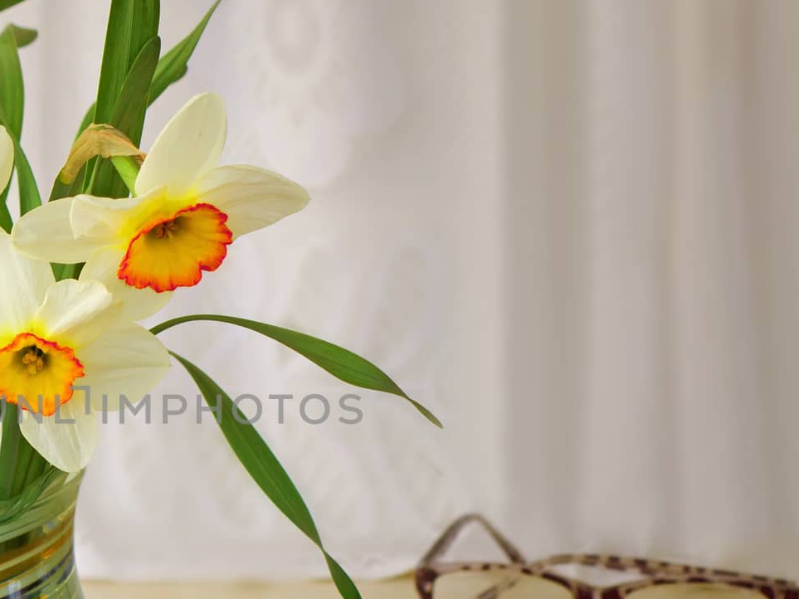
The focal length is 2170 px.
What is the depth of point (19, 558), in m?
0.879
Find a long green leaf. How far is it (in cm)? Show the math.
Location: (318, 355)
Endpoints: (158, 323), (440, 421)
Size in pixels = √((440 − 158)² + (421 − 323)²) = 299 px
Actual size ≈ 12.0 cm
Distance from the camera = focal length × actual size / size in pixels = 2170 × 12.0 / 299 = 87.1 cm
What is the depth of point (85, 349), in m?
0.828
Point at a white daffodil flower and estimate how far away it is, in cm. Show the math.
Location: (163, 215)
Endpoints: (36, 257), (265, 169)
Size in pixels = √((265 − 36)² + (257 − 169)²) = 245 px
Actual size ≈ 9.1 cm
Distance from the camera = focal length × actual size / size in pixels = 2170 × 9.1 / 245 = 80.6 cm
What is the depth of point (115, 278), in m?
0.818
